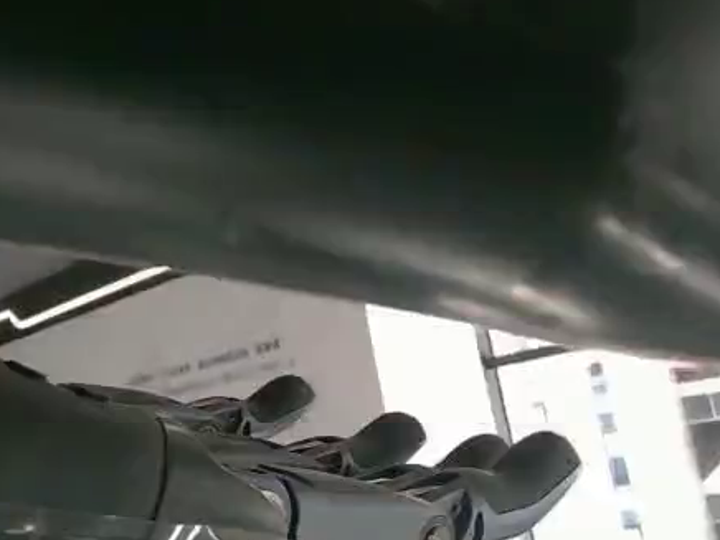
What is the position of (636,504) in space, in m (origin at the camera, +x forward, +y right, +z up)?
(3.395, 1.344, -1.139)

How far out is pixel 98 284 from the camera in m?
4.220

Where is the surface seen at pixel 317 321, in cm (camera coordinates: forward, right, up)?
(328.3, -18.7, -23.4)

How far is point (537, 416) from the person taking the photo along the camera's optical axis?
3672mm

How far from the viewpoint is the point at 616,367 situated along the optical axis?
11.408 feet

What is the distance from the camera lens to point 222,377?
3569 millimetres

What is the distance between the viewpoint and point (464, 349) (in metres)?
3.658

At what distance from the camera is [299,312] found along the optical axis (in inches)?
131.57

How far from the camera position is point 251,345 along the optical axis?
3.481 meters

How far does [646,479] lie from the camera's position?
132.94 inches

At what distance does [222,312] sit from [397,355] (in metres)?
0.950

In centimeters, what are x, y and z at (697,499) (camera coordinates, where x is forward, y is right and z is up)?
(325.5, 158.2, -107.5)

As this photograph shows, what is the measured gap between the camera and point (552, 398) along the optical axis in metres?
3.638
